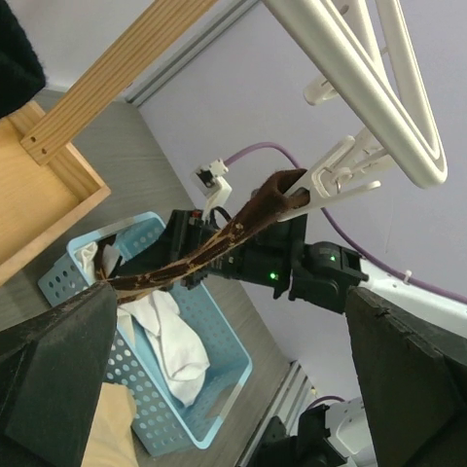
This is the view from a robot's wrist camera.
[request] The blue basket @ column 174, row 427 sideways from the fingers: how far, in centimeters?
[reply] 7.0 centimeters to the left
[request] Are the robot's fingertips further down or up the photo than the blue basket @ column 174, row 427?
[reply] up
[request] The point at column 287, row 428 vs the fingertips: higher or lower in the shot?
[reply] lower
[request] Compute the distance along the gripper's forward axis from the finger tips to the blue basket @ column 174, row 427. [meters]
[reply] 0.062 meters
